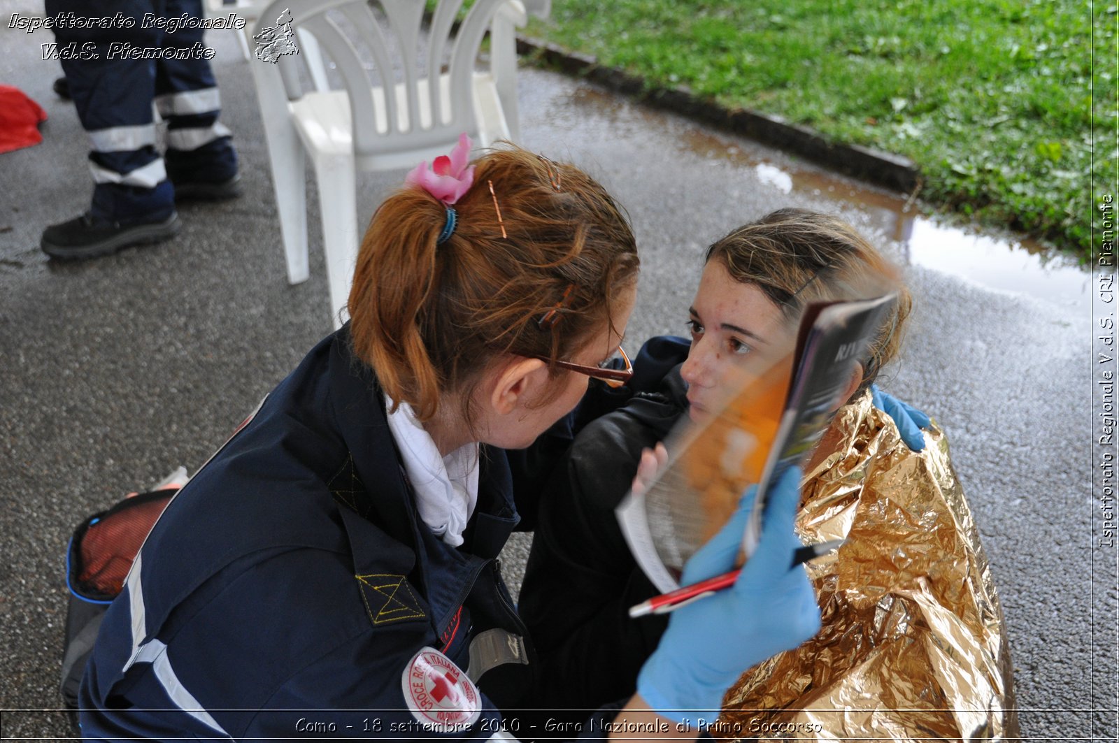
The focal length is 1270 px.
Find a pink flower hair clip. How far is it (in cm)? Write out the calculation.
Pixel: (445, 180)
Endpoints: (436, 243), (459, 134)
Span in pixels = √((459 - 436)² + (243 - 134)²) = 111 px
True span ≈ 7.8 cm
Distance from the camera = focal length · true span / span in pixels = 1270 · 7.8 / 111 = 89.2 cm
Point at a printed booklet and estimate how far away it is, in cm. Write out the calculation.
Pixel: (749, 439)
Endpoints: (637, 562), (892, 293)
Span in pixels = √((892 - 637)² + (562 - 293)²) = 371 px
True span ≈ 22.3 cm
Distance from the camera = focal length · true span / span in pixels = 1270 · 22.3 / 371 = 76.3 cm
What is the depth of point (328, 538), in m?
0.876
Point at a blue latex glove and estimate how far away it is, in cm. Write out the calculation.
Pixel: (733, 614)
Endpoints: (668, 718), (800, 474)
Span in pixels = √((800 - 668)² + (718 - 474)²) = 277 px
True span ≈ 17.4 cm
Distance from the camera = focal length · true span / span in pixels = 1270 · 17.4 / 277 = 79.8 cm
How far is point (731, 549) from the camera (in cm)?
79.7
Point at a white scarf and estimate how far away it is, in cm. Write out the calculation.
Pixel: (436, 476)
Endpoints: (386, 395), (461, 543)
Span in pixels = √((461 - 386)² + (543 - 395)²) = 166 px
True span ≈ 12.5 cm
Distance from the camera = focal length · true span / span in pixels = 1270 · 12.5 / 166 = 95.6 cm
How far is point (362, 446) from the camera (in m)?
0.920
